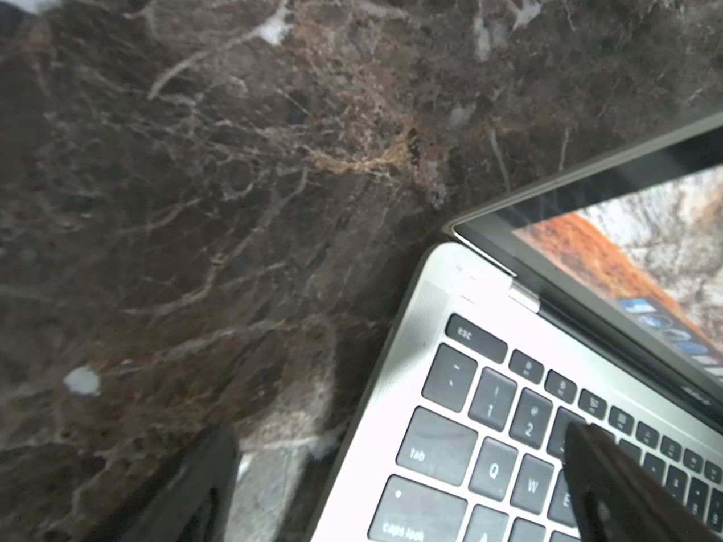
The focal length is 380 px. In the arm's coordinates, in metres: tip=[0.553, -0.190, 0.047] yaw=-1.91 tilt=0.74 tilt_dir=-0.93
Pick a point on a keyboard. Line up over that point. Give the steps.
Keyboard: at (487, 383)
Going straight down, the gripper lands at: (373, 417)
Offset right in the image ≈ 0.040 m
Offset up in the image ≈ 0.004 m
Image right, in the arm's axes = (cos(yaw), sin(yaw)) = (cos(-1.91), sin(-1.91)) = (-0.333, -0.943)
Image up, in the arm's axes = (-sin(yaw), cos(yaw)) = (0.943, -0.333)
Move = offset right × image right + offset up × image up = 0.040 × (-0.333, -0.943) + 0.004 × (0.943, -0.333) = (-0.010, -0.039) m
New position = tip + move = (0.553, -0.190) + (-0.010, -0.039) = (0.543, -0.229) m
Distance to move = √((-0.010)² + (-0.039)²) = 0.040 m
Lined up before moving (within 0.02 m)? 0.040 ≥ 0.02, so no
